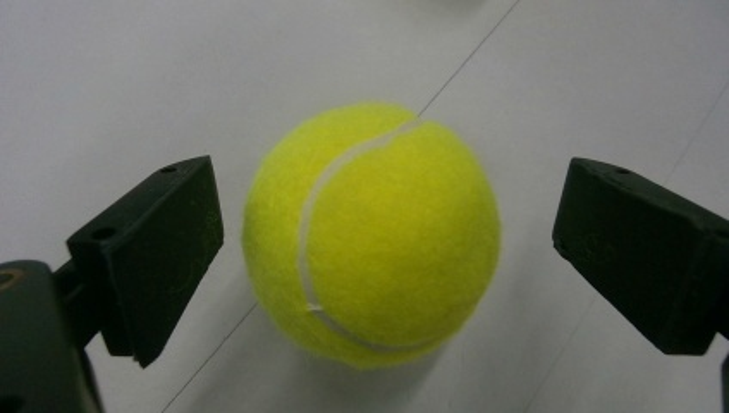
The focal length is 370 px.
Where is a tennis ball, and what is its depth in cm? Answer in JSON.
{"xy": [370, 217], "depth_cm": 7.0}
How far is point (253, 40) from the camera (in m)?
0.149
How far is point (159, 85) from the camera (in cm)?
14.1
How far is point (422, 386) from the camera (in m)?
0.122
